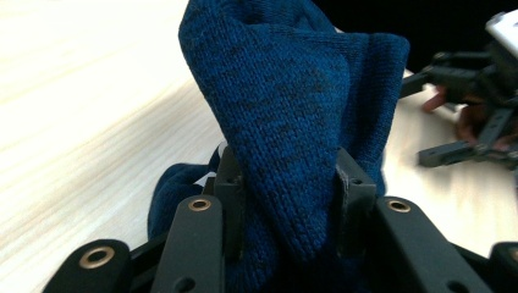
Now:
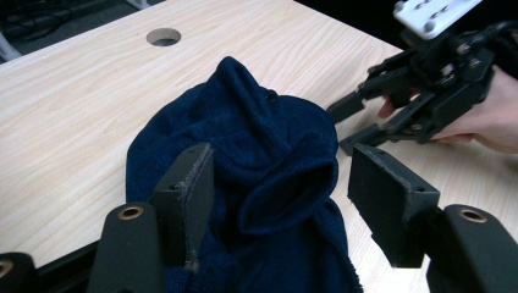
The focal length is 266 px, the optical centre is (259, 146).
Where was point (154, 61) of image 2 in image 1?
[27, 16]
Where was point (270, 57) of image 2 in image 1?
hidden
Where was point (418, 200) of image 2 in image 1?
on the gripper
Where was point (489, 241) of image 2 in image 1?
on the gripper
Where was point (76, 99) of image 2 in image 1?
out of view
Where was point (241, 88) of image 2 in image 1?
moved
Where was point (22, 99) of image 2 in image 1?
out of view
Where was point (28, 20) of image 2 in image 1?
out of view
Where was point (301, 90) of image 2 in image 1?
hidden
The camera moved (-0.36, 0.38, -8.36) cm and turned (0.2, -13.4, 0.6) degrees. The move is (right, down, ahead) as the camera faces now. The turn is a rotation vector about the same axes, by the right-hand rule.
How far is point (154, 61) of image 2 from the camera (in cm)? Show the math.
In image 1: (27, 16)
Lens distortion: small
With the camera's turn undone = (27, 16) rotated by (-0.2, 13.4, -0.6) degrees = (119, 38)
Parallax in x = 119 - 154 = -35 px
Pixels from centre = 119 - 259 = -140 px
Depth = (focal length · move right - pixels from centre · move ahead) / parallax = (266 · (-0.36) - (-140) · (-8.36)) / (-35) = (-95.76 - 1170.4) / (-35) = -1266.16 / (-35) = 36.2 cm
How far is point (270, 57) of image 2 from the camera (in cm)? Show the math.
In image 1: hidden, so can't triangulate
Depth ≈ 38.3 cm
